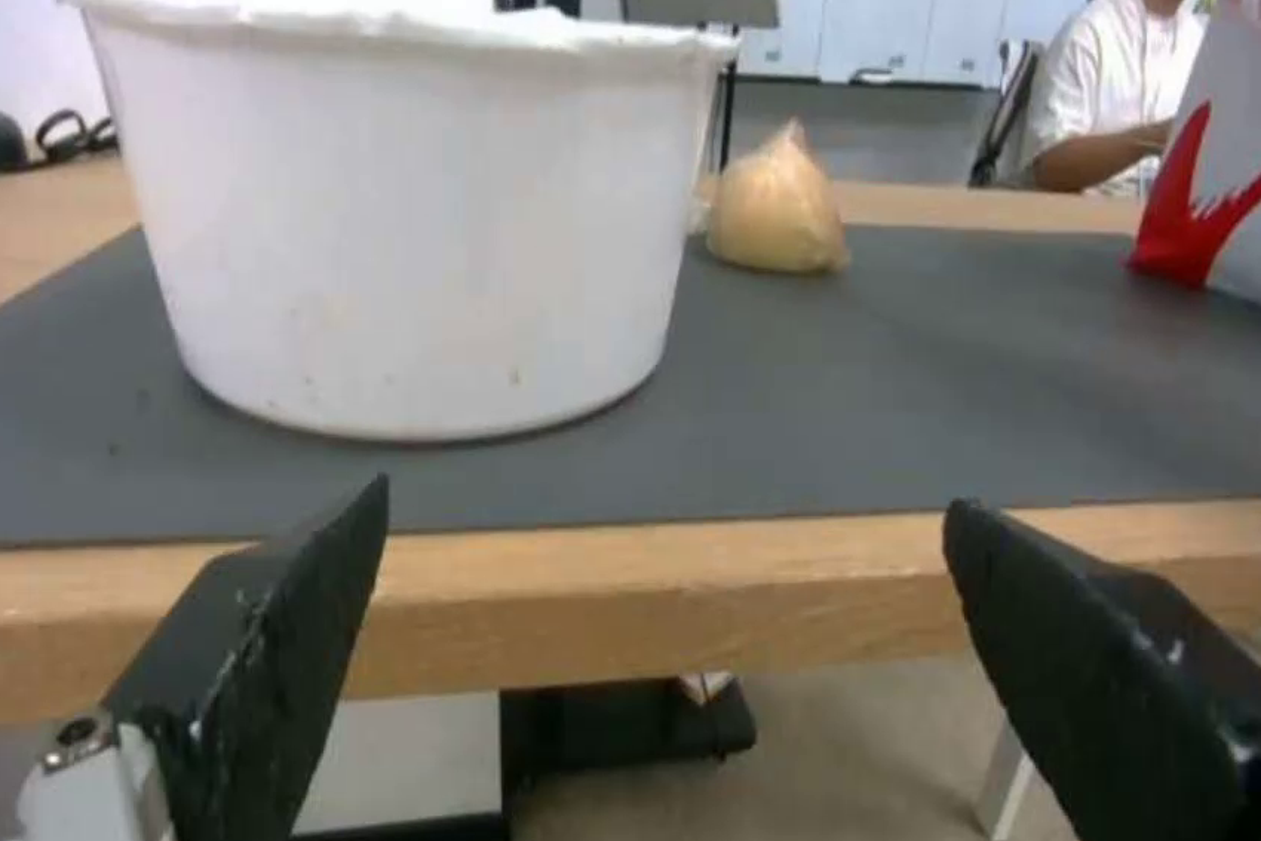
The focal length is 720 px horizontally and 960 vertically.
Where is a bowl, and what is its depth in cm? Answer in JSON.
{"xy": [402, 221], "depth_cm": 20.7}
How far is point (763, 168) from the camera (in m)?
0.429
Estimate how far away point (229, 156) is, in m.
0.195
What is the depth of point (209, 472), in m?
0.227
